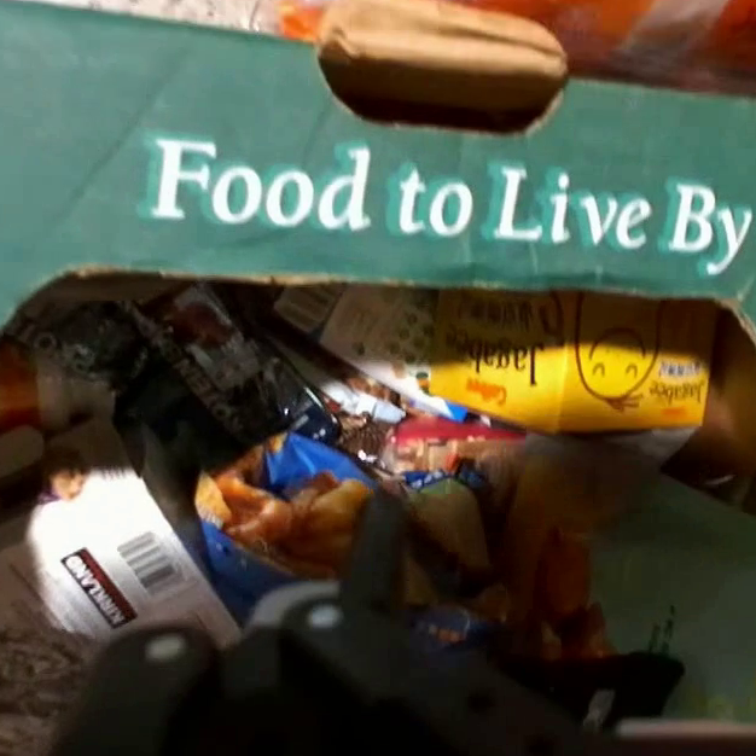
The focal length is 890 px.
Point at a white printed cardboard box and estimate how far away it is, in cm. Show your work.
Location: (40, 545)
Edges: (67, 433), (69, 631)
Size in pixels = sqrt((69 - 67)^2 + (631 - 433)^2) = 198 px
Physical size: about 9.2 cm
Depth = focal length * physical size / size in pixels = 890 * 9.2 / 198 = 41.4 cm
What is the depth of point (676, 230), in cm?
24.6
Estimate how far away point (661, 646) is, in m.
0.400
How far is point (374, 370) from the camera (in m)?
0.476
